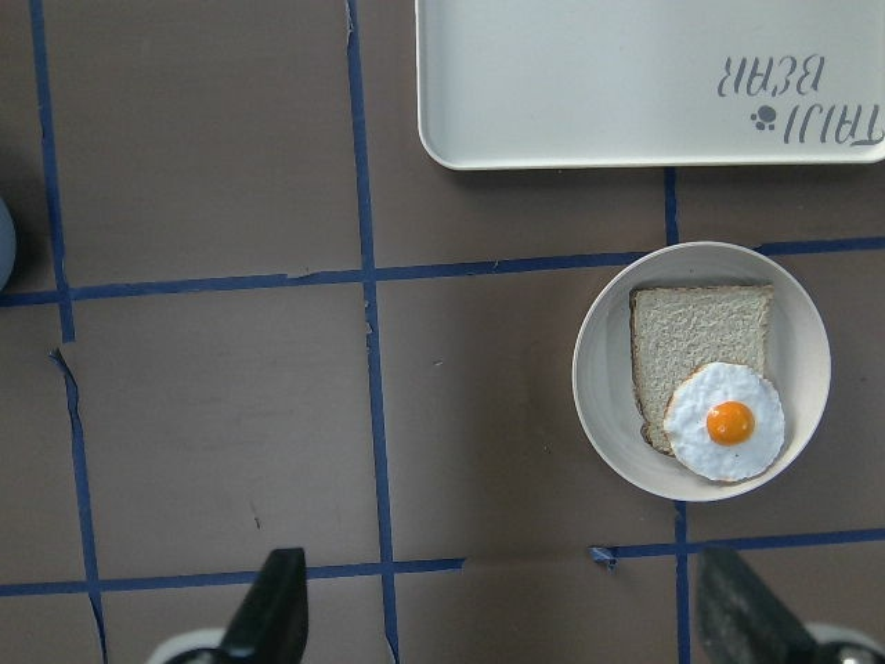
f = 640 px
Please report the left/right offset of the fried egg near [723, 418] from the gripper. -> right: 0.19 m
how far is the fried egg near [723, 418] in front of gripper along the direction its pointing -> approx. 0.32 m
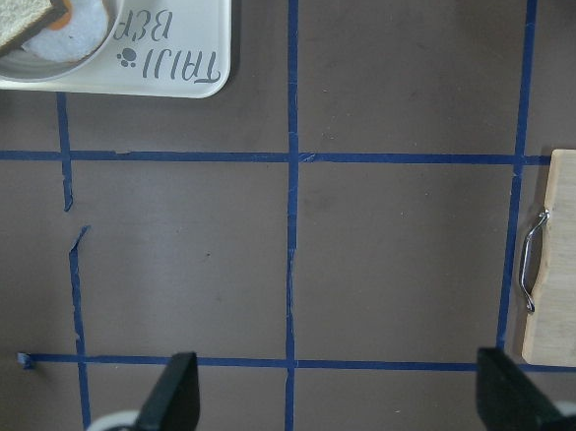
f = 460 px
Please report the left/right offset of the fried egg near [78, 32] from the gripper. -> left: 0.23 m
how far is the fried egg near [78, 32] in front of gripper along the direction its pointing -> approx. 0.32 m
